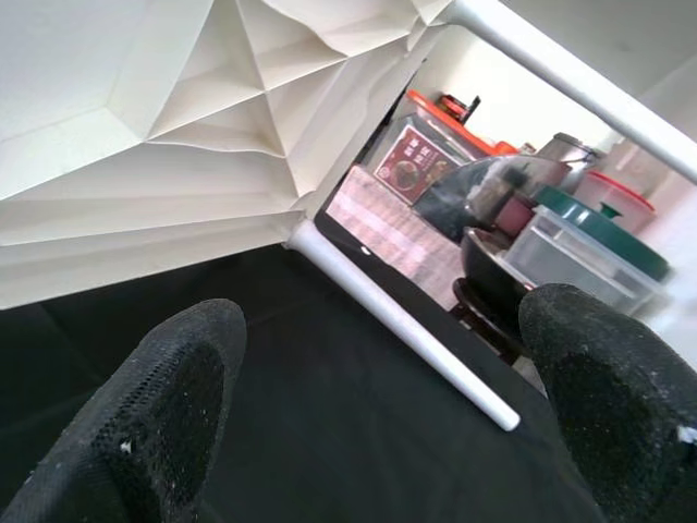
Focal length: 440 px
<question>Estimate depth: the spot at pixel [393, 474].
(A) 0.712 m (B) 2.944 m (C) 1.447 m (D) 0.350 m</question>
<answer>(D) 0.350 m</answer>
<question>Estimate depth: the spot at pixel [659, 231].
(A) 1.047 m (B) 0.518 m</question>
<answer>(A) 1.047 m</answer>
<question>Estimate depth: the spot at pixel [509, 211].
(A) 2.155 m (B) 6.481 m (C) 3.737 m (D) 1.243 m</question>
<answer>(D) 1.243 m</answer>
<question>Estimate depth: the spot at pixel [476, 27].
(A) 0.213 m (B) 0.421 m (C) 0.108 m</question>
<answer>(B) 0.421 m</answer>
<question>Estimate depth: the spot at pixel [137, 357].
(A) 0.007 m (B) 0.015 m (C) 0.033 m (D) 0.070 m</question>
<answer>(D) 0.070 m</answer>
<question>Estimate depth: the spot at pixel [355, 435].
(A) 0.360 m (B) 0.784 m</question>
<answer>(A) 0.360 m</answer>
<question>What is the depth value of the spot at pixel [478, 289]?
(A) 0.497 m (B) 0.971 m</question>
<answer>(B) 0.971 m</answer>
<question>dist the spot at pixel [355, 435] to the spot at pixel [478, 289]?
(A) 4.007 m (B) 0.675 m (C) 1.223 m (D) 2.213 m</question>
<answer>(B) 0.675 m</answer>
